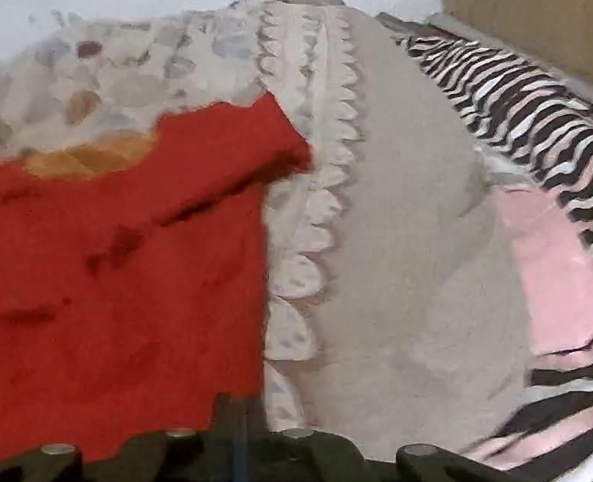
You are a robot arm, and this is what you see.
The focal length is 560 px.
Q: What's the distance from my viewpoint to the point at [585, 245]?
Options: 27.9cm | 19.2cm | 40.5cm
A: 40.5cm
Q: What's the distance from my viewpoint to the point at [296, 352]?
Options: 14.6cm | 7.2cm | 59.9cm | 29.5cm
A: 29.5cm
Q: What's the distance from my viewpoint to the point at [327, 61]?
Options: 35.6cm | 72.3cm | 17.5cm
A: 72.3cm
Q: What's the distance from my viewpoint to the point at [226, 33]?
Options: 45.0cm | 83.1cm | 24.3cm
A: 83.1cm
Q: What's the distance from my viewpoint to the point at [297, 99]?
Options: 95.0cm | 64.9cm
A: 64.9cm
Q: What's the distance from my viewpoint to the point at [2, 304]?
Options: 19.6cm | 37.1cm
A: 37.1cm
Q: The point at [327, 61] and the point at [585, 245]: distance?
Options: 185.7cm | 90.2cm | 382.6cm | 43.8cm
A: 43.8cm
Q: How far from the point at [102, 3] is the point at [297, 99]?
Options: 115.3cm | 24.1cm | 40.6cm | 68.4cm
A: 115.3cm
